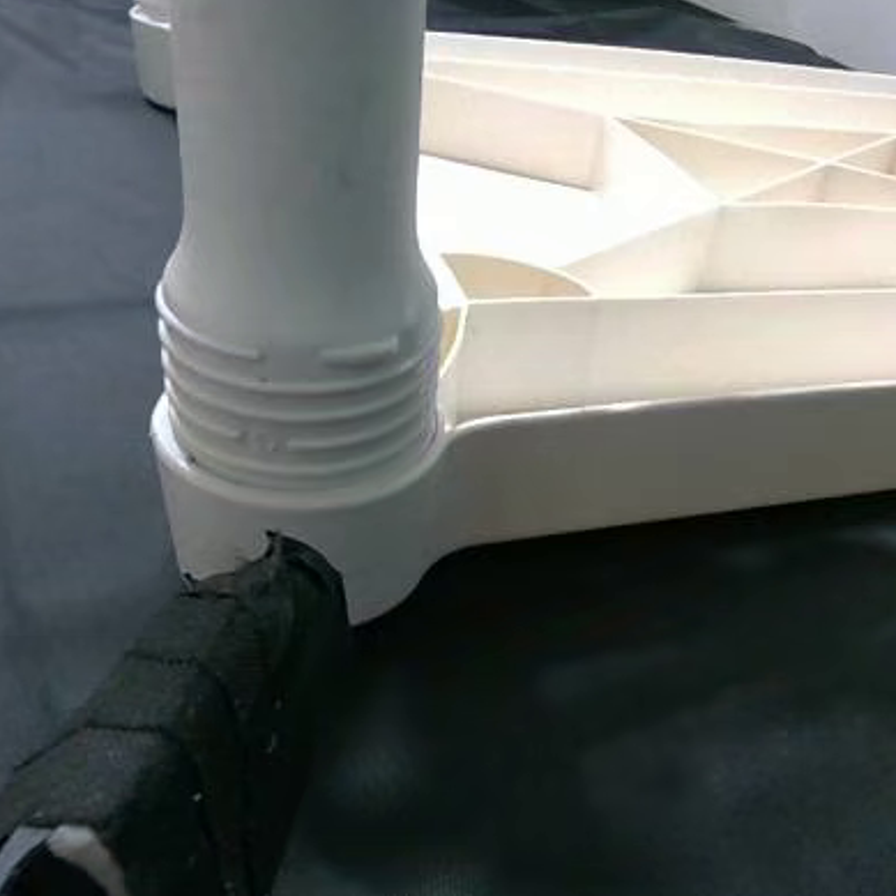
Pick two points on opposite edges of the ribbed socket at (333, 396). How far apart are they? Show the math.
Actual size ≈ 4.2 cm
Edges: (166, 384), (433, 404)
Size in pixels = sqrt((433 - 166)^2 + (404 - 384)^2) = 268 px
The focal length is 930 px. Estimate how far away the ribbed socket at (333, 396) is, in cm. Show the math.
Depth = focal length * actual size / size in pixels = 930 * 4.2 / 268 = 14.6 cm
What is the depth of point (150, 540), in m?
0.211
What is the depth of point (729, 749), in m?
0.182
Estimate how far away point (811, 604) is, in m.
0.217
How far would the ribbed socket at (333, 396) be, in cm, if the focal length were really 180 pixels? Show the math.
Depth = focal length * actual size / size in pixels = 180 * 4.2 / 268 = 2.8 cm
